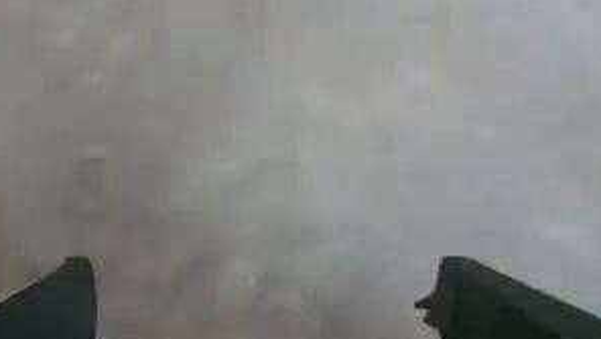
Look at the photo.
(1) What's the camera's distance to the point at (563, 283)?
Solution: Somewhere near 148 millimeters.
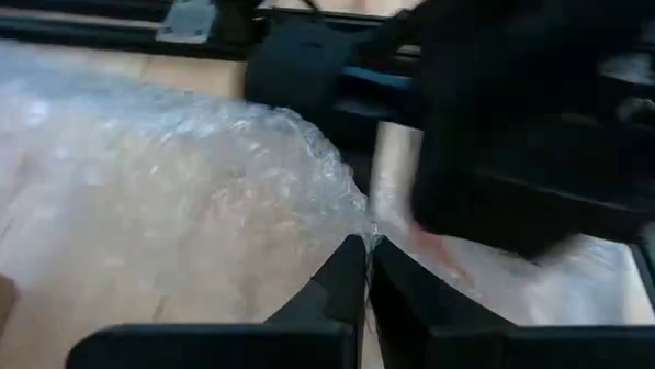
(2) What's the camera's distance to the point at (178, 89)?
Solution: Somewhere near 392 millimeters.
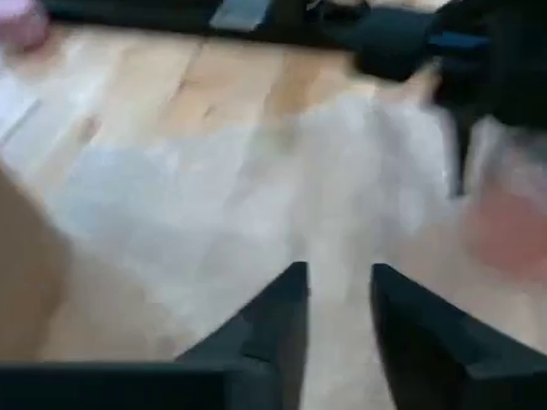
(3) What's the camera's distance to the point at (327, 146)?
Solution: Somewhere near 356 millimeters.
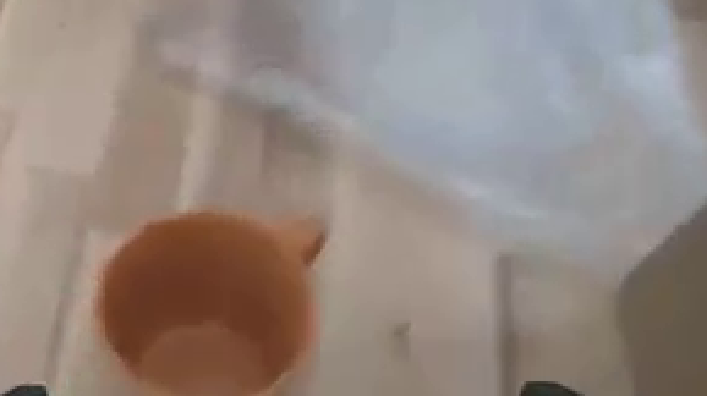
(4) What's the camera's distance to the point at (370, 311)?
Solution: Somewhere near 411 millimeters.
